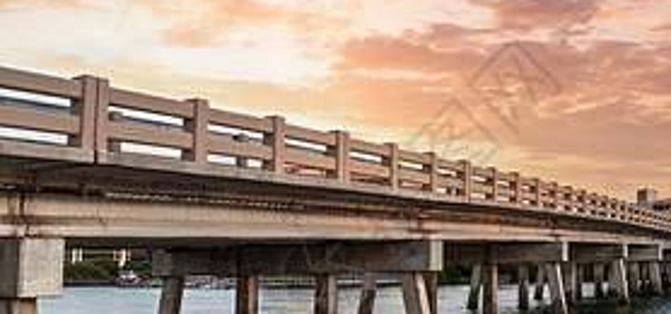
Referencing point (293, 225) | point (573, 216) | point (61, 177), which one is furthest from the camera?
point (573, 216)

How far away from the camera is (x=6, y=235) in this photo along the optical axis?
17.8 meters

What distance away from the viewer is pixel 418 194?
97.2 feet

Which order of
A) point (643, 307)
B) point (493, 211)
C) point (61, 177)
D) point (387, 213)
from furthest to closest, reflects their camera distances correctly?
point (643, 307), point (493, 211), point (387, 213), point (61, 177)

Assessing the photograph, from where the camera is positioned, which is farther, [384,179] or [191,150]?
[384,179]

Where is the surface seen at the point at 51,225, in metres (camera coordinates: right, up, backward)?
(-5.49, -1.35, -18.62)

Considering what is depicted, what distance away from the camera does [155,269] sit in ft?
118

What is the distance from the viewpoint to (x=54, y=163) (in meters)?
17.4

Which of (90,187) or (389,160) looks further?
(389,160)

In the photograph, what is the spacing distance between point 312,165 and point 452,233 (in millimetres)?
11971

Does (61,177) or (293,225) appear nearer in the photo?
(61,177)

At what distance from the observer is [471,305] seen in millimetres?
70009

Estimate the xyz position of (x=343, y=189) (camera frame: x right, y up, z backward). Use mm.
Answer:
(258, -890, -25137)

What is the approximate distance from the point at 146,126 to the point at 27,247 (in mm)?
3280

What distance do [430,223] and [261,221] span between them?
10328 millimetres

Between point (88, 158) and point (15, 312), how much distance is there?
314 centimetres

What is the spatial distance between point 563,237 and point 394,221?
2174 centimetres

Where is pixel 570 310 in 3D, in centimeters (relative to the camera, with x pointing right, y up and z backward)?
(1612, -1050, -6190)

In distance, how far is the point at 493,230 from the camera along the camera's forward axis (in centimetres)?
4042

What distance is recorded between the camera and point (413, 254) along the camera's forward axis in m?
31.7

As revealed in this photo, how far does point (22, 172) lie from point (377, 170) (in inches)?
475

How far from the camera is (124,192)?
20.5 metres

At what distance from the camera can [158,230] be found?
2071 centimetres
